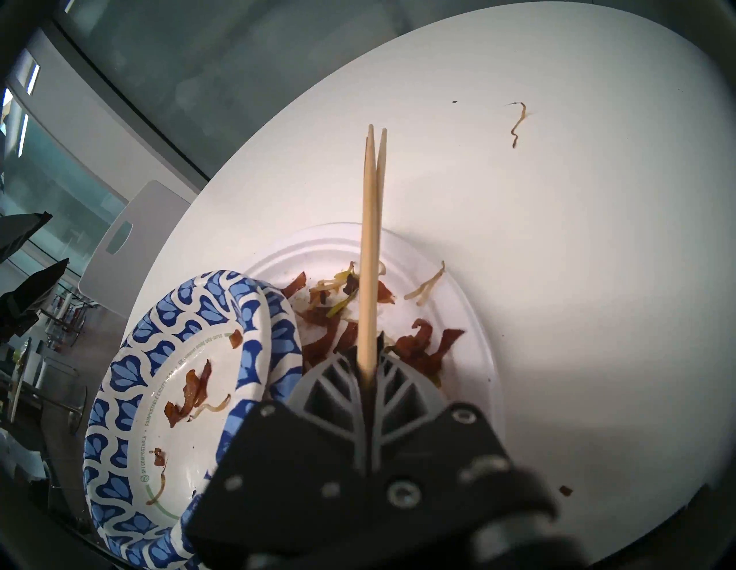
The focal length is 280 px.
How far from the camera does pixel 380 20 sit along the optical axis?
0.570 metres

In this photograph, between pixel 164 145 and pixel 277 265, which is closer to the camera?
pixel 277 265

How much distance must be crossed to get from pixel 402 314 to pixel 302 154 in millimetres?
322

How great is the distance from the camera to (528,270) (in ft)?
0.481

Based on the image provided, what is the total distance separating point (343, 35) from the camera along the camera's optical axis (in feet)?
2.009

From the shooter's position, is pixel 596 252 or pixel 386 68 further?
pixel 386 68

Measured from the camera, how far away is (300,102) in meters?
0.561

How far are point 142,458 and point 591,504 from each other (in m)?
0.263

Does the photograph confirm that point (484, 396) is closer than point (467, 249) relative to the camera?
Yes

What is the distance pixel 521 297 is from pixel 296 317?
0.150m

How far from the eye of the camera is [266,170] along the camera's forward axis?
42.7 centimetres

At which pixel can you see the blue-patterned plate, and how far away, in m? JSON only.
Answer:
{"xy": [187, 402], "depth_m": 0.182}

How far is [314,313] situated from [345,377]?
0.104 metres

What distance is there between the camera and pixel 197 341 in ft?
0.679

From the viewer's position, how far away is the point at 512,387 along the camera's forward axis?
4.78 inches

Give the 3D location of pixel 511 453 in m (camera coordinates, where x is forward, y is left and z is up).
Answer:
(0.107, -0.063, -0.074)

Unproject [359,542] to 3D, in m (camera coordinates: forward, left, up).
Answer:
(0.039, 0.001, -0.044)

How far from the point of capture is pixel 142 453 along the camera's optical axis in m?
0.165
